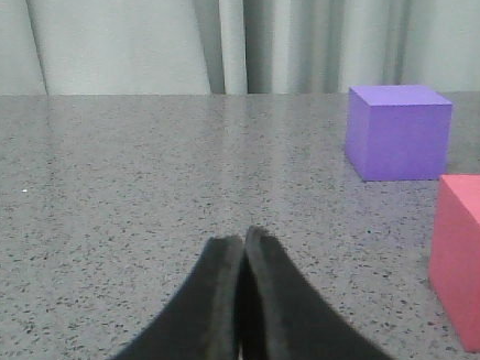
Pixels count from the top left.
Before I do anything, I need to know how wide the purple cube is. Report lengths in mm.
79 mm
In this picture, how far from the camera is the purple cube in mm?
394 mm
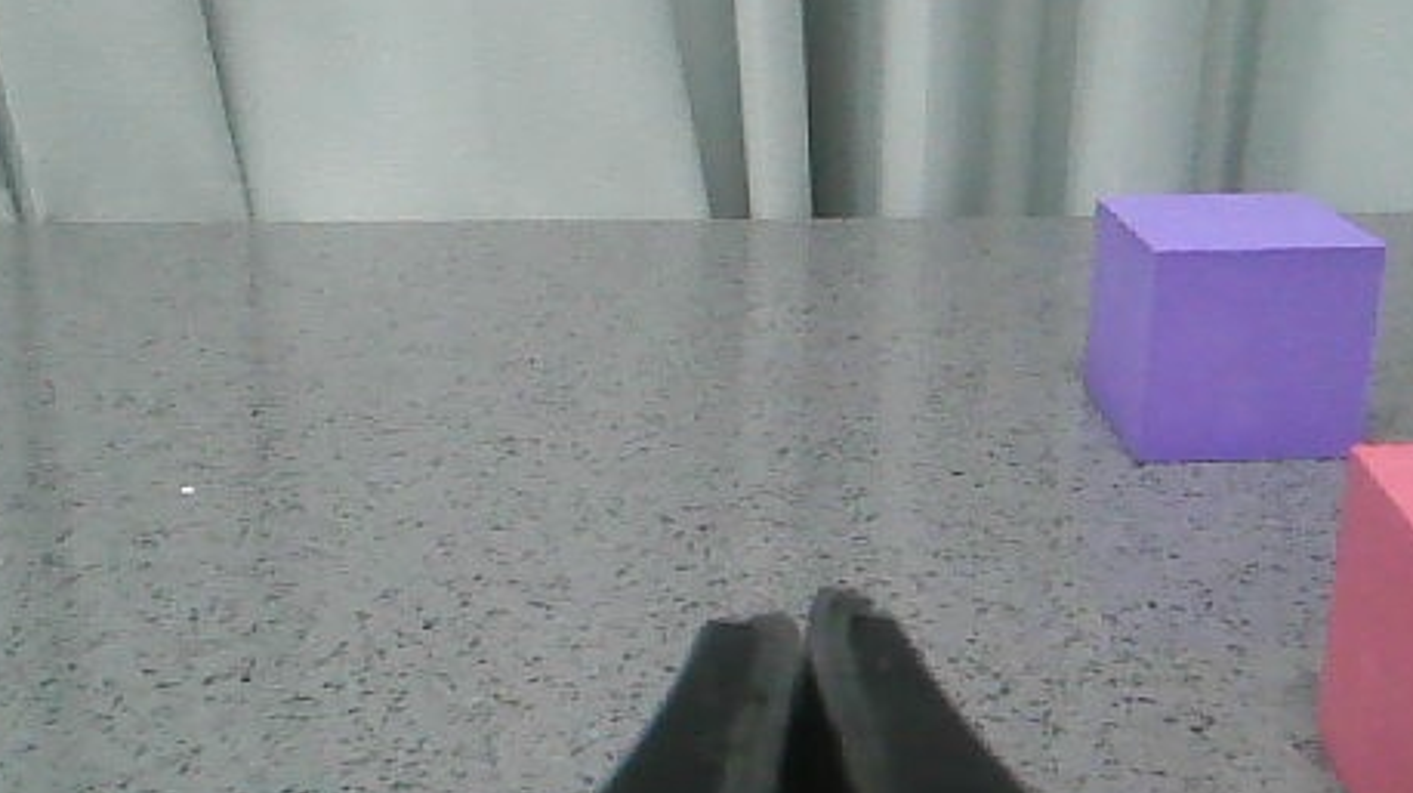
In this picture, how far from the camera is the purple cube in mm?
391 mm
